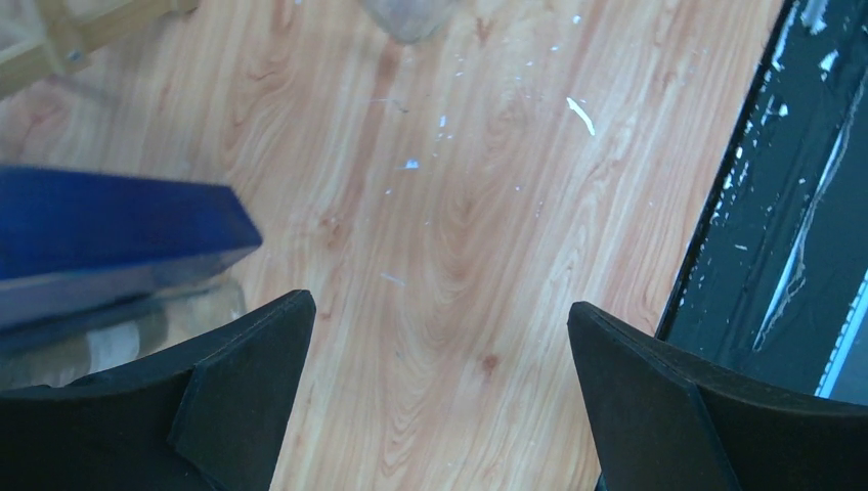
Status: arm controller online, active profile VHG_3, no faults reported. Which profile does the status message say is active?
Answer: VHG_3
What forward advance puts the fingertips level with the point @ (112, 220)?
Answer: Roughly 75 millimeters.
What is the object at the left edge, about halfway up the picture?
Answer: It is a dark blue, block-shaped object with flat sides.
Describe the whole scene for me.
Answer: A wood-grain surface fills most of the view, with small scraps and marks scattered on it and two dark gripper fingers reaching in from the bottom corners. On the left are a dark blue object with a clear, see-through one below it, and a pale yellowish piece is in the top left corner. A dark, scuffed area runs down the right side.
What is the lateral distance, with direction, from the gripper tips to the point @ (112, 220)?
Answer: 175 millimeters left.
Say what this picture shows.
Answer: It shows a close view down at a wooden-looking surface between two dark gripper fingers, with a few objects along the left and top edges.
